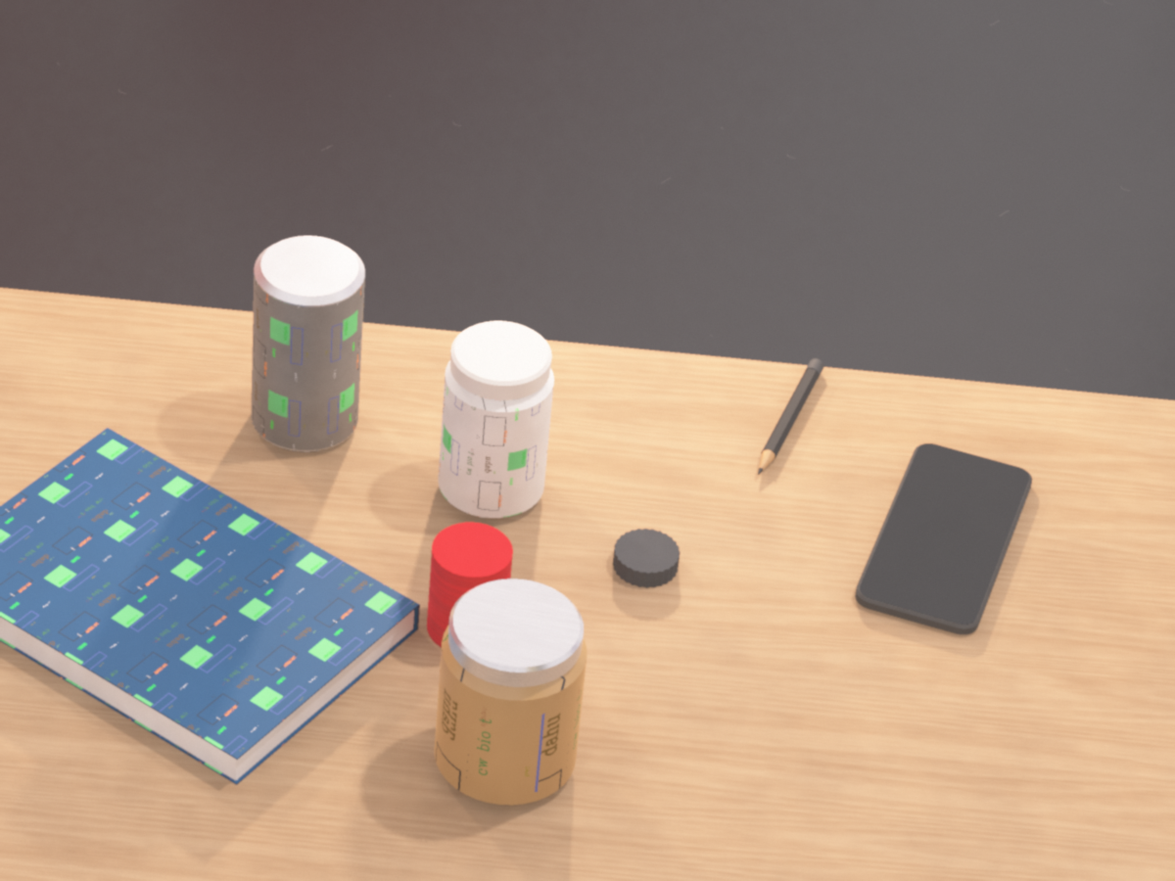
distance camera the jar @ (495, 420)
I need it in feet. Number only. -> 7.0
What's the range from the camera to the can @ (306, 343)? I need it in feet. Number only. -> 7.1
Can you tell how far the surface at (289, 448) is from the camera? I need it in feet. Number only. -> 7.3
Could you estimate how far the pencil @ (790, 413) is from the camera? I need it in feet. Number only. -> 7.4
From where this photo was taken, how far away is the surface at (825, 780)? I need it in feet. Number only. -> 6.7
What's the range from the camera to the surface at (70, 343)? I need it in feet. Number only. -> 7.5
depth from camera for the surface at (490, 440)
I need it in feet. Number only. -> 7.0
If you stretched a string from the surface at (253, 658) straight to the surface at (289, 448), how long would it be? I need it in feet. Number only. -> 0.7
